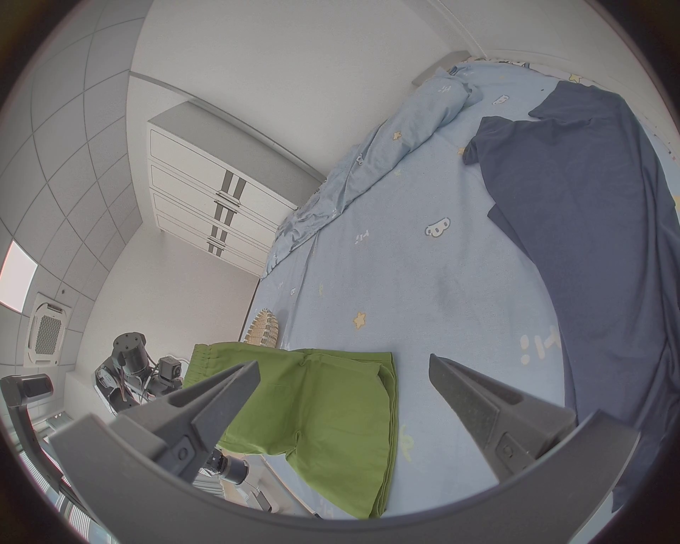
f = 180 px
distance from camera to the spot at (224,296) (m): 2.54
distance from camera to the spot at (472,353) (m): 0.18
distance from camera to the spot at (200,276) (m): 2.34
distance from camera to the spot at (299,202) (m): 1.46
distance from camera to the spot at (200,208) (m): 1.53
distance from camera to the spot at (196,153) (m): 1.04
